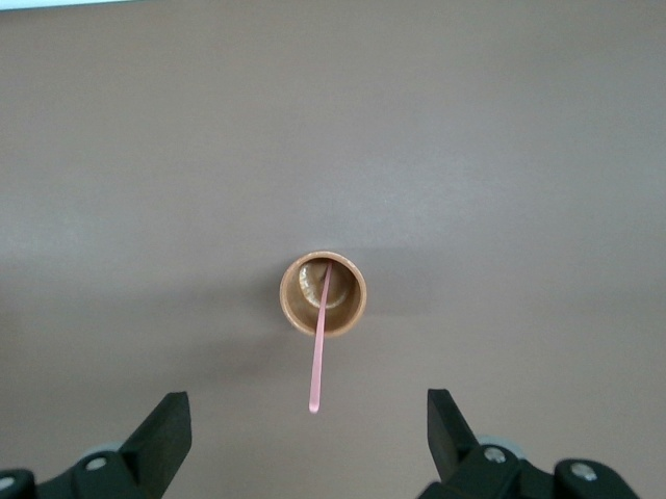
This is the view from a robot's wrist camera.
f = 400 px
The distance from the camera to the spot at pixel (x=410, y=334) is 510 mm.
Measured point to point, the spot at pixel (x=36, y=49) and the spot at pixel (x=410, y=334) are 592 mm apart.
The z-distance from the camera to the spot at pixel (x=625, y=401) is 512 mm.
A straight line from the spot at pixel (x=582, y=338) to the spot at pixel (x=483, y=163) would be 257 mm long.
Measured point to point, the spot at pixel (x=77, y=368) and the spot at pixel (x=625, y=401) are 704 mm apart.
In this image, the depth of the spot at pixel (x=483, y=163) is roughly 505 mm.
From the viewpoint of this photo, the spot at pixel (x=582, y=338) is 510 mm away.
